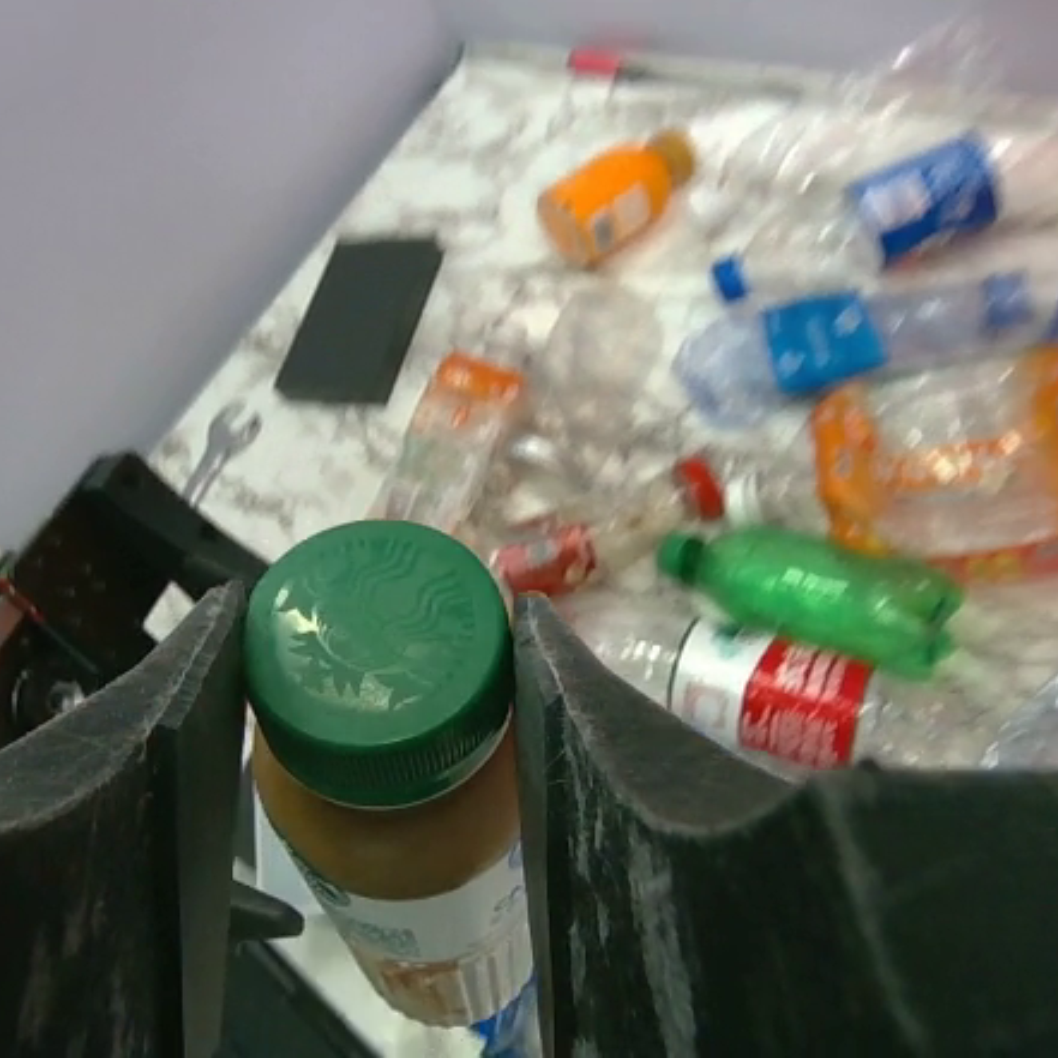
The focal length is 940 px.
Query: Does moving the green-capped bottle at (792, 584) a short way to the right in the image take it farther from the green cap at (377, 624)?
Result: yes
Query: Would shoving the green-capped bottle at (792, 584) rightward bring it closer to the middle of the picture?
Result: no
